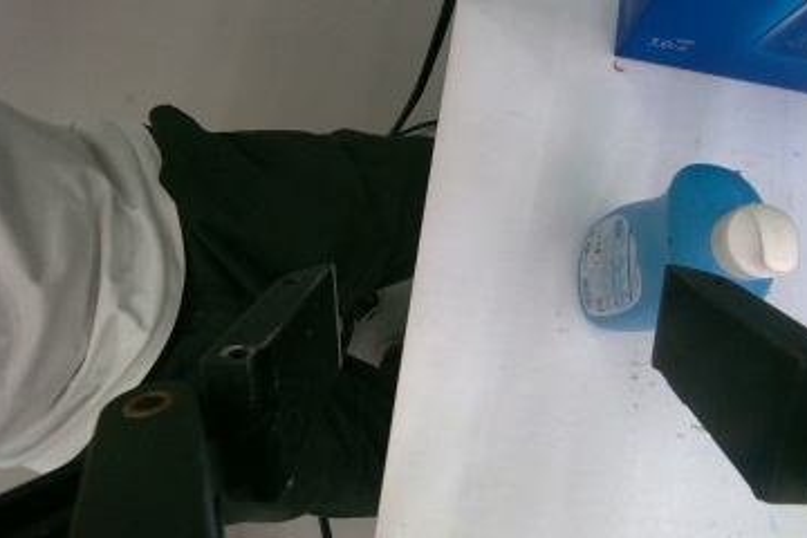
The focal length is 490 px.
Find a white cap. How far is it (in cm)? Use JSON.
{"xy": [754, 238], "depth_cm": 20.3}
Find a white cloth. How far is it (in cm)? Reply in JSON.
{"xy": [81, 258], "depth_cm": 39.5}
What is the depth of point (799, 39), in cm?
36.2
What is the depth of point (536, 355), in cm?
38.5
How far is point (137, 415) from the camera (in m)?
0.062
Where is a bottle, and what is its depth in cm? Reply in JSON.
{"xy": [709, 229], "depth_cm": 22.4}
